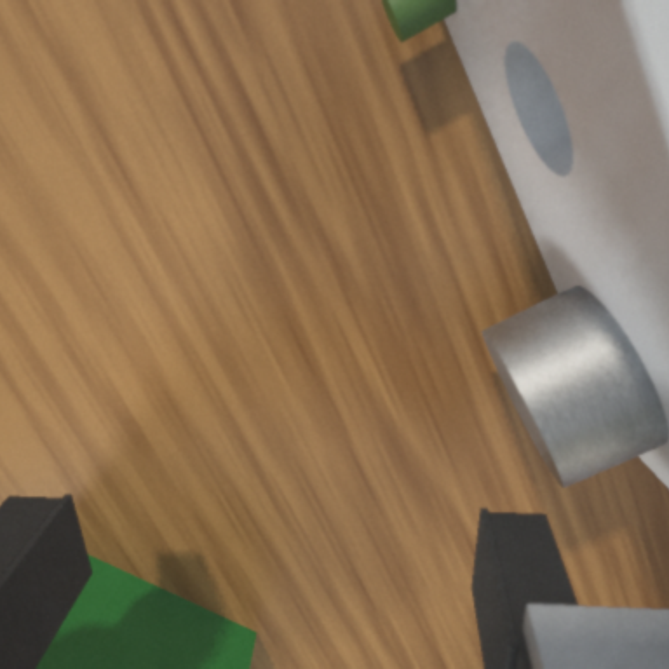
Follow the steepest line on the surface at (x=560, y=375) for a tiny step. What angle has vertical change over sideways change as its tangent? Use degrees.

37°

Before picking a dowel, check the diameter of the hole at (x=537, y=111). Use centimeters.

2.0 cm

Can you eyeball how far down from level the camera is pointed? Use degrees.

72°

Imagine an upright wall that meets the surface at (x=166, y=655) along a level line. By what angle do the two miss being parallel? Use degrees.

0°

